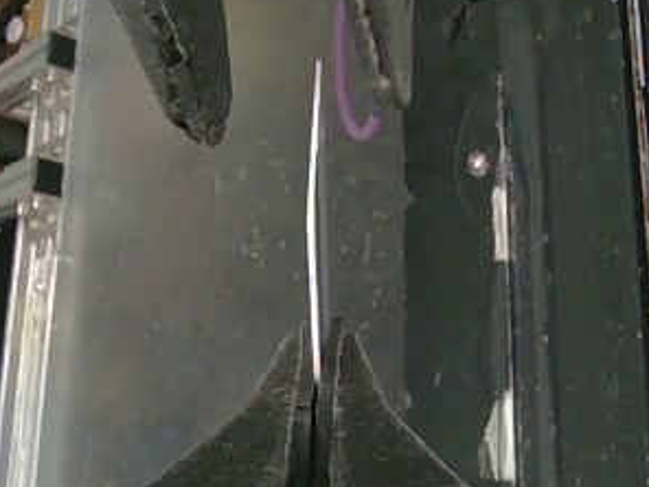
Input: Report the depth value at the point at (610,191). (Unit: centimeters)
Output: About 35.7 cm.
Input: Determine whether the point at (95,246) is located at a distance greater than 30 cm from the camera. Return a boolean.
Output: True
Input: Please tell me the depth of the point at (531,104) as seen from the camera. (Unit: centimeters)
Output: About 39.4 cm.
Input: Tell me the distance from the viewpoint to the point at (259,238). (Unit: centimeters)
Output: About 52.4 cm.
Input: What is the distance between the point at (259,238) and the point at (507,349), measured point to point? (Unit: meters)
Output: About 0.195 m.
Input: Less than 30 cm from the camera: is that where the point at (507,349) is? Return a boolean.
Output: False
